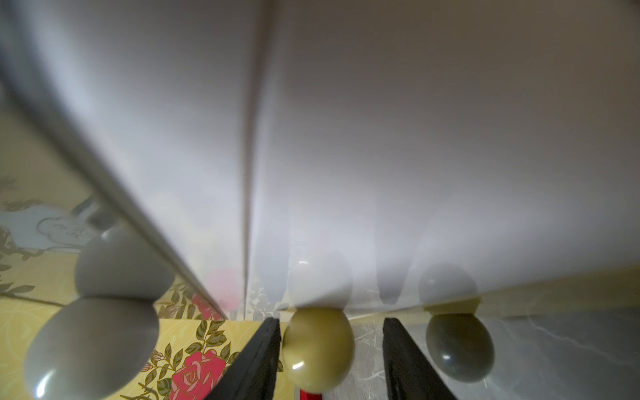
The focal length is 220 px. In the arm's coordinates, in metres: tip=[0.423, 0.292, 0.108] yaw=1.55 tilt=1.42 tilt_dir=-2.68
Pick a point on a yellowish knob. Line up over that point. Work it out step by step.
Yellowish knob: pixel (318, 334)
Going straight down, the gripper lands at: (327, 329)
Error right in the picture ~ 0.005 m, after correcting for the viewing angle (in raw pixels, the point is left of the landing spot)
Error up in the picture ~ -0.002 m
Picture right, in the arm's axes = (cos(yaw), sin(yaw)) = (cos(1.55), sin(1.55)) = (0.021, 1.000)
Picture up, in the arm's axes = (-sin(yaw), cos(yaw)) = (-1.000, 0.021)
Move = error right * picture right + error up * picture up = 0.005 * (0.021, 1.000) + (-0.002) * (-1.000, 0.021) = (0.002, 0.005) m
Target = tip + move = (0.423, 0.292) + (0.002, 0.005) = (0.425, 0.297) m
Length of the move = sqrt(0.002**2 + 0.005**2) = 0.005 m
Lined up to begin with (within 0.02 m)? 0.005 < 0.02, so yes
